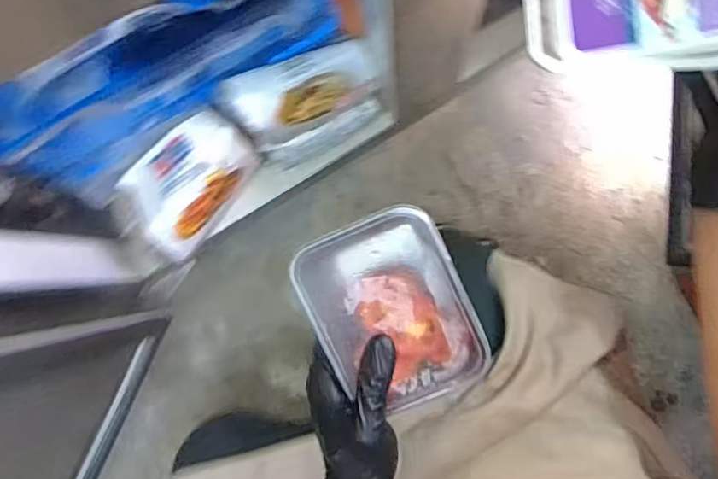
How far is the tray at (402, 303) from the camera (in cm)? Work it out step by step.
Endpoints: (349, 225), (425, 402)
Physical size ≈ 13.7 cm
Size in pixels = √((425 − 349)² + (402 − 225)²) = 193 px
Focal length ≈ 560 px
Distance = focal length × physical size / size in pixels = 560 × 13.7 / 193 = 39.8 cm
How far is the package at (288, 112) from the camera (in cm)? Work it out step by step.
Endpoints: (219, 109), (372, 60)
Physical size ≈ 19.0 cm
Size in pixels = √((372 − 219)² + (109 − 60)²) = 161 px
Distance = focal length × physical size / size in pixels = 560 × 19.0 / 161 = 66.1 cm
